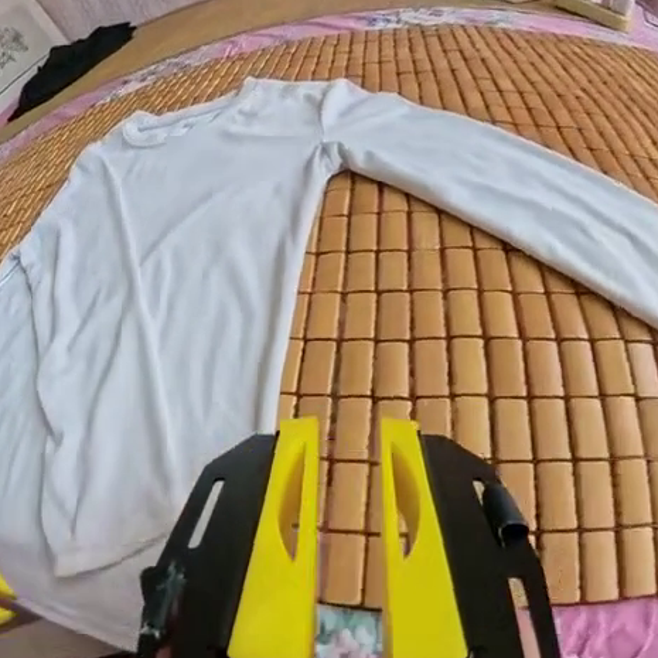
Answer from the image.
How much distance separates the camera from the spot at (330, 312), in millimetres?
283
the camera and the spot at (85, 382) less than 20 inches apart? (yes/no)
yes
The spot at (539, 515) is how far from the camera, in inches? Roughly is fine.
7
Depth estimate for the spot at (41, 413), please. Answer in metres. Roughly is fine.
0.29
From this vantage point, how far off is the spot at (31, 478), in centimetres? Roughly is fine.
26
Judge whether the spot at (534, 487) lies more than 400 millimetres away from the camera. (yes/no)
no
